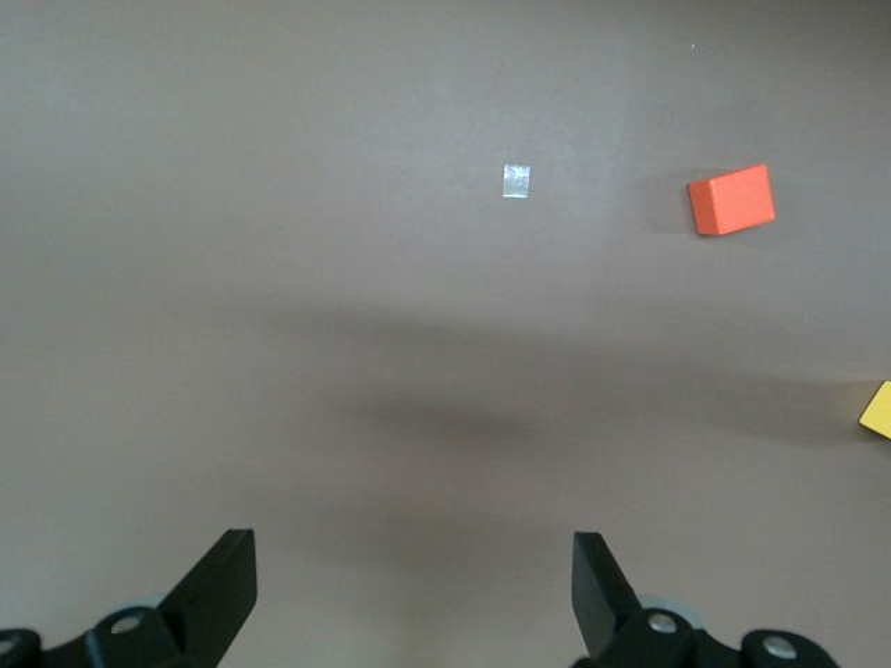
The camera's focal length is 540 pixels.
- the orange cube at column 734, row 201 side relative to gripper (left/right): Right
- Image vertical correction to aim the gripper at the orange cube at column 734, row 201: Up
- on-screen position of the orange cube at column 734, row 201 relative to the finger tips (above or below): Above
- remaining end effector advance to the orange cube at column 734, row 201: 0.32 meters
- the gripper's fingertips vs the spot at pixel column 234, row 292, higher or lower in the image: Lower
